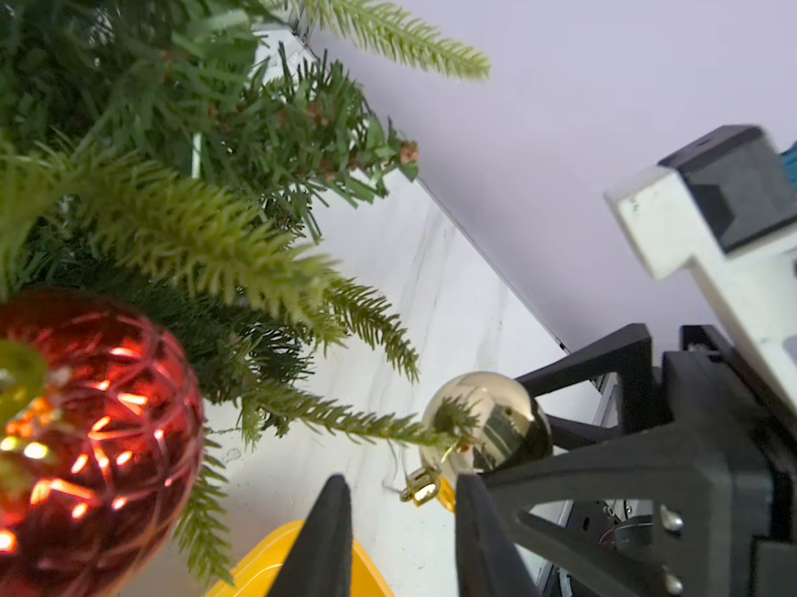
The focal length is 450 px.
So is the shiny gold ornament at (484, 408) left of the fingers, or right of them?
right
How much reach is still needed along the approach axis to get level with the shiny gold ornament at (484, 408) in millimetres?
67
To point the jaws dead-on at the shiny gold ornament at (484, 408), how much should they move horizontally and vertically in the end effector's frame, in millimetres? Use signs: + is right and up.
28, -44
